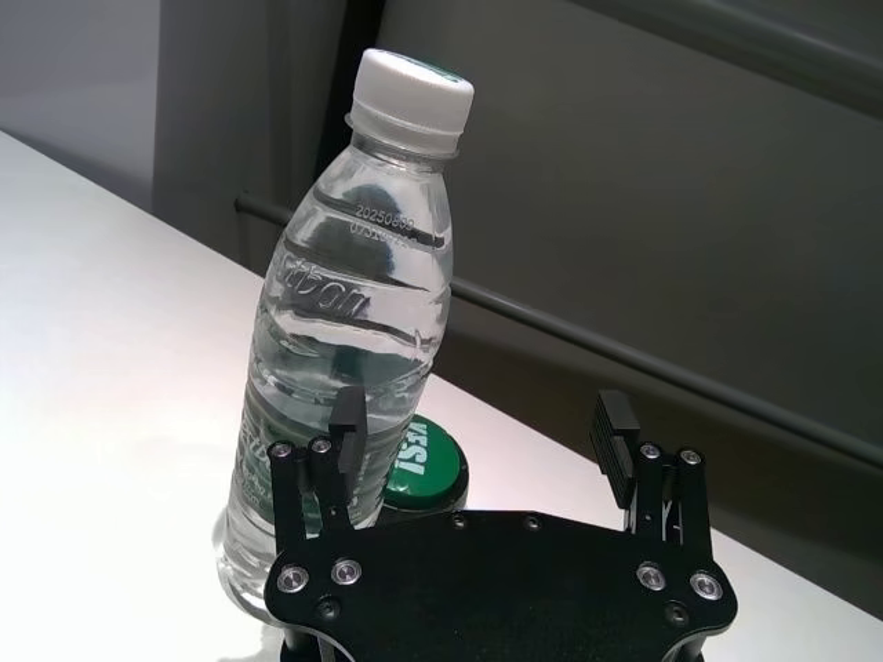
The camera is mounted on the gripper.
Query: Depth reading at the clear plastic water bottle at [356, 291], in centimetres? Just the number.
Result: 15.6
